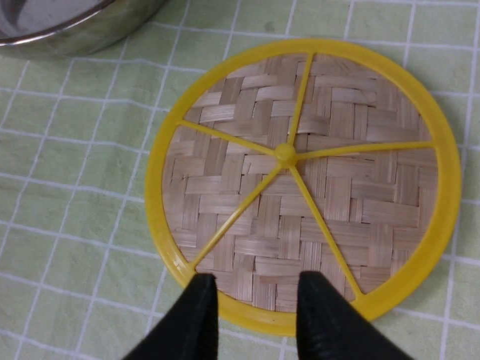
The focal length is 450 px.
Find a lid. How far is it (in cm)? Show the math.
Location: (306, 180)
Edge pixels: (147, 215), (458, 154)
Size in pixels = √((458 − 147)² + (215 − 154)²) = 317 px
Real size ≈ 22.0 cm
Distance = focal length × real size / size in pixels = 450 × 22.0 / 317 = 31.2 cm
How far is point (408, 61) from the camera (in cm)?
34.9
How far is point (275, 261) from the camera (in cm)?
29.4
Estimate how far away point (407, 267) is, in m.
0.282
